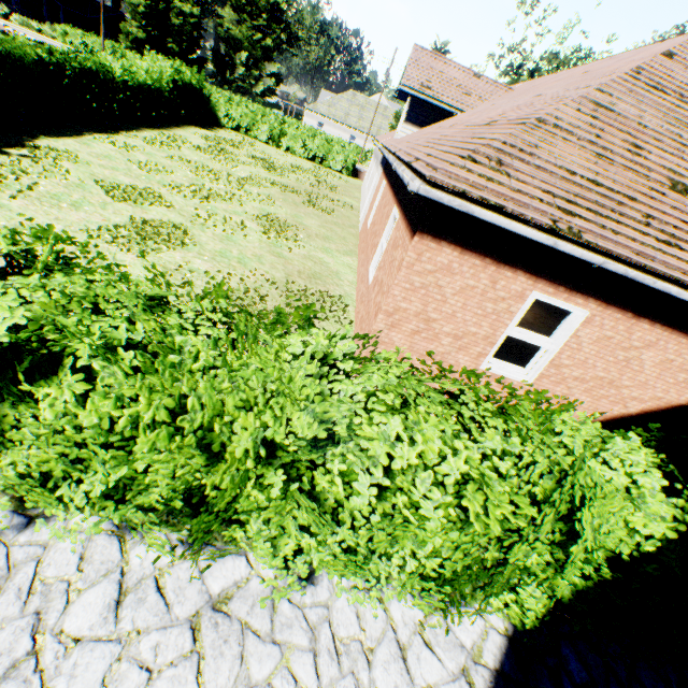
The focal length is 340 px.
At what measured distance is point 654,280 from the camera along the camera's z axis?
5.02 metres

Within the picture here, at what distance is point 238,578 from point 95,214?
8707 millimetres

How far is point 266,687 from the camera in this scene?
266 cm

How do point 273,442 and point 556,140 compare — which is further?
point 556,140

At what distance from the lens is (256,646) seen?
2838mm

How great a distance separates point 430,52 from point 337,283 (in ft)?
36.1

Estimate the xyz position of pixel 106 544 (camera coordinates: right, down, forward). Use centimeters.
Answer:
(-210, 178, 305)

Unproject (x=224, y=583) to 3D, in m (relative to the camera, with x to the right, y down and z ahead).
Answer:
(-1.09, 2.17, 3.12)

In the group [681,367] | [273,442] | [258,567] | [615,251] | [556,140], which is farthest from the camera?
[681,367]

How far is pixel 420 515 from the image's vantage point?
2.52 meters

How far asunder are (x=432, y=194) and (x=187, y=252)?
243 inches

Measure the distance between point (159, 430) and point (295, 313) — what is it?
1521mm

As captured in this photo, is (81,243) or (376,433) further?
(81,243)

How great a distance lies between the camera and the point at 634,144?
5629 millimetres

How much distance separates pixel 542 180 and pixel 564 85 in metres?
5.48

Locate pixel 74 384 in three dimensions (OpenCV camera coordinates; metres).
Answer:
(-1.46, 0.22, 1.86)

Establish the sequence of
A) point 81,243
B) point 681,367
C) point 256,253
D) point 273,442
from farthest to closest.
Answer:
point 256,253 → point 681,367 → point 81,243 → point 273,442

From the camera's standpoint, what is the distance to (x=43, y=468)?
7.82 ft

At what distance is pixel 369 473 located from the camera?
7.73 ft

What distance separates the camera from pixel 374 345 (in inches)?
130

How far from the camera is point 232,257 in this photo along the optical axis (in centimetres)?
878

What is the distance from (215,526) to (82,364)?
1551mm
